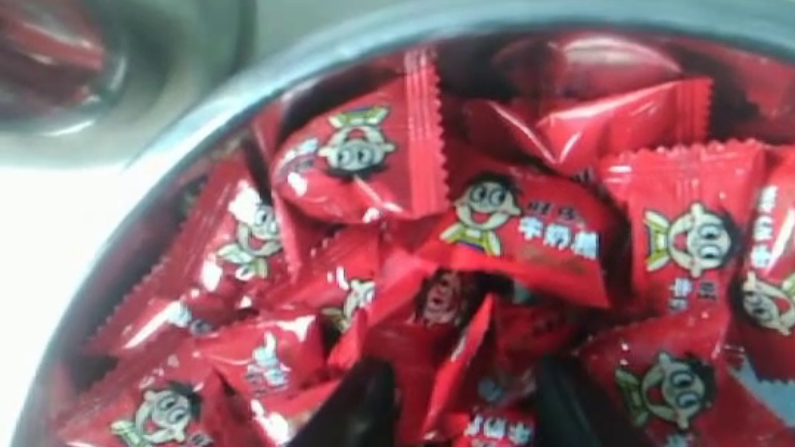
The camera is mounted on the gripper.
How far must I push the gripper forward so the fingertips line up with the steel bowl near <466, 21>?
Counting only the direction the gripper points, the steel bowl near <466, 21> is ahead of the jaw tips by 2.6 centimeters.
